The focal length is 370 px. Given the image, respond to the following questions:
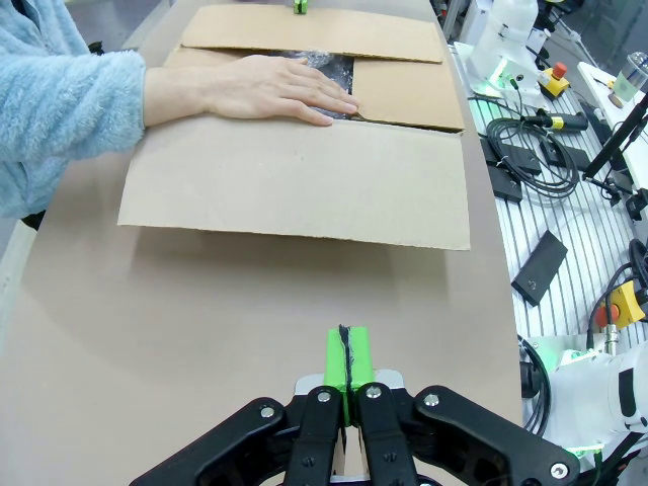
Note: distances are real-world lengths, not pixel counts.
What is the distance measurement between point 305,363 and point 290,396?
0.04m

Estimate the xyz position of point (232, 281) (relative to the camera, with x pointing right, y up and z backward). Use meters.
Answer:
(-0.093, -0.036, -0.373)

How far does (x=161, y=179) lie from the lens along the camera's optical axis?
0.32 meters

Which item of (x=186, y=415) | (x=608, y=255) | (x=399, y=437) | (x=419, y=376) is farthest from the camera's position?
(x=608, y=255)

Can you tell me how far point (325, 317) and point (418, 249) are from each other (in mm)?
134

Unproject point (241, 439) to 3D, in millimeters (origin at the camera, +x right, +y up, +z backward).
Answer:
(-22, -54, -91)

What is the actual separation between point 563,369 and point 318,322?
15.60 inches

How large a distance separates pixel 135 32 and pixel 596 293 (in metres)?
2.86

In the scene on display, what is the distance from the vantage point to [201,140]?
1.096 ft

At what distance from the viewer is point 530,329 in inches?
20.36

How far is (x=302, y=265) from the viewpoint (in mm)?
388

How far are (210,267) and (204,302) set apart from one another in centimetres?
3.9

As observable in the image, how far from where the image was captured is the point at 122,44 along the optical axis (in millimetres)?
1970

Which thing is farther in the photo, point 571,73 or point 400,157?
point 571,73

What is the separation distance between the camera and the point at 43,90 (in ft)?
0.81

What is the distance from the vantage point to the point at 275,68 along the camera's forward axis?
0.34m

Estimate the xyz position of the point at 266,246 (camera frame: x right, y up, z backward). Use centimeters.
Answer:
(-6.0, 0.1, -39.5)

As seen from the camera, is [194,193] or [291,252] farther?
[291,252]

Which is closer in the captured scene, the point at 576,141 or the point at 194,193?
the point at 194,193

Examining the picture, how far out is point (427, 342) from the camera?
14.08 inches

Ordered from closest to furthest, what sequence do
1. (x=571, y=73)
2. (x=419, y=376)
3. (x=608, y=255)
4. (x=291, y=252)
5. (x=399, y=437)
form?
1. (x=399, y=437)
2. (x=419, y=376)
3. (x=291, y=252)
4. (x=608, y=255)
5. (x=571, y=73)

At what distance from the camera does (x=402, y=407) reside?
10.3 cm

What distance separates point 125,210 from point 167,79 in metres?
0.13
